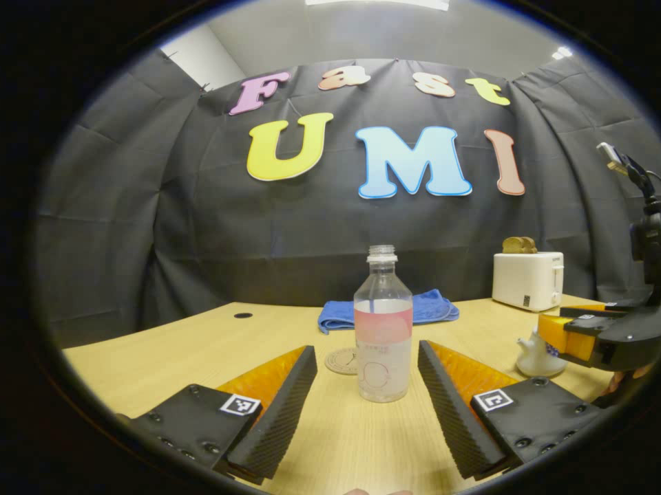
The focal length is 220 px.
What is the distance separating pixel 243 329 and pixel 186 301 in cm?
47.3

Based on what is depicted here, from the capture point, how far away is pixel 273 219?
0.73 m

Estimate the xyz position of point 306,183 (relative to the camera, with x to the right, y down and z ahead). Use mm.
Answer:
(-86, -249, 721)

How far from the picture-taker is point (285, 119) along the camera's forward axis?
772mm

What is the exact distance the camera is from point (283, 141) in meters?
0.76

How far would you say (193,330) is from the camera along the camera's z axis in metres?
0.47

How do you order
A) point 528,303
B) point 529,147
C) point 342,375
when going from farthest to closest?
point 529,147 → point 528,303 → point 342,375

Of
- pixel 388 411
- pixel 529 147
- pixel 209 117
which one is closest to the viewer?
pixel 388 411

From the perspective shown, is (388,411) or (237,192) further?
(237,192)

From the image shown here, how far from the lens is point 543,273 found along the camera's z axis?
33.9 centimetres

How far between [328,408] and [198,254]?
0.81m

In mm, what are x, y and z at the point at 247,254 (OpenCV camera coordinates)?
(-299, 28, 749)

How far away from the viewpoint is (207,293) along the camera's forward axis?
814 millimetres

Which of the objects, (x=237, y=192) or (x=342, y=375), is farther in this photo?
(x=237, y=192)

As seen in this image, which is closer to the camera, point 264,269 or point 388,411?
point 388,411

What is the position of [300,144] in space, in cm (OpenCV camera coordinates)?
(-12.5, -44.2, 74.4)

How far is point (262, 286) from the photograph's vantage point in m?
0.76

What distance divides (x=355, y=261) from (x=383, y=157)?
1.326 ft

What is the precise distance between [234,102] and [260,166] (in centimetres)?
60.0

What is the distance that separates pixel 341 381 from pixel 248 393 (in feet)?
0.75

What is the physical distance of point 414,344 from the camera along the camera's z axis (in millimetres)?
364

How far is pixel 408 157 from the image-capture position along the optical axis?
64.8 centimetres

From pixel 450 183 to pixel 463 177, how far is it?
0.06 m
